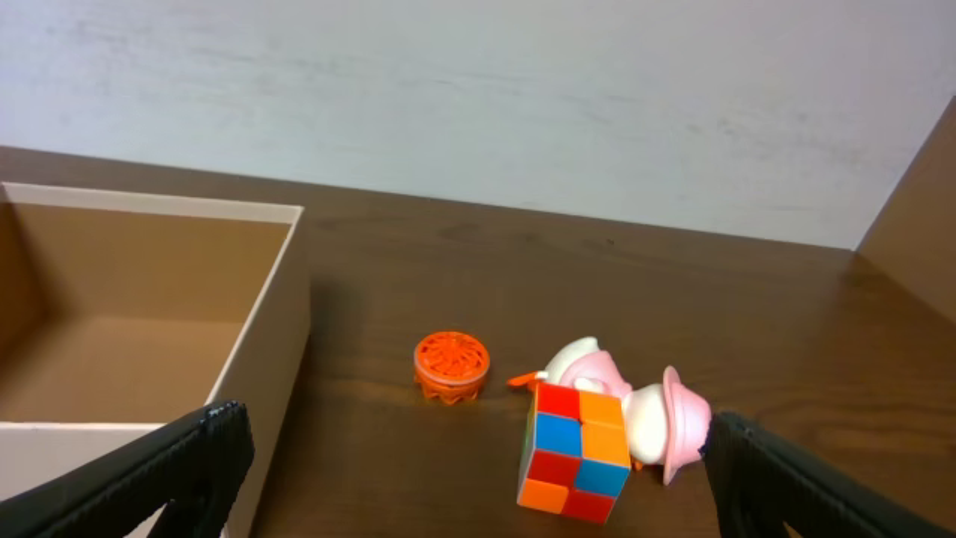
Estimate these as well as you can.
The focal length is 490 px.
In a NumPy image array indexed as img[row, col] with row 0 at the top, is the row index of the colour cube at pixel [580, 447] larger than that of the orange disc? yes
With scissors working down from the picture's top, which of the orange disc or the colour cube at pixel [580, 447] do they reach first? the orange disc
